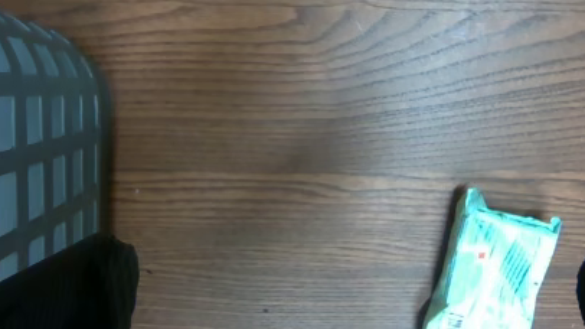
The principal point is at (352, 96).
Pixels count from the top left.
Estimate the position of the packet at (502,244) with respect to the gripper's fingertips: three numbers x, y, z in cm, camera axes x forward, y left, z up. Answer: (22.9, -10.5, -6.9)
